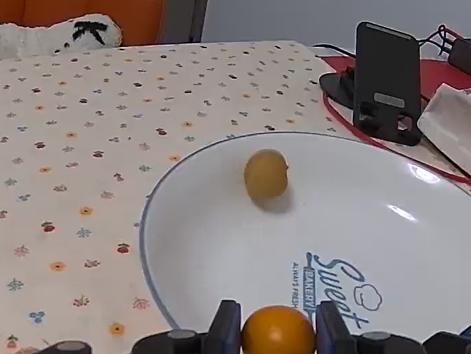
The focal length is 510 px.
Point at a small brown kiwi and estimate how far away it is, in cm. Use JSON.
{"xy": [265, 170], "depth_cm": 28.6}
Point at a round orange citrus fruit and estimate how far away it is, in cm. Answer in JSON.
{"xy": [276, 338], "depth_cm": 13.6}
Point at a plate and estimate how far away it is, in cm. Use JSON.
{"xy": [366, 231], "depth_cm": 30.2}
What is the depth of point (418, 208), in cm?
30.9
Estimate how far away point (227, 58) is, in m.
0.50
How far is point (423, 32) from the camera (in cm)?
101.2
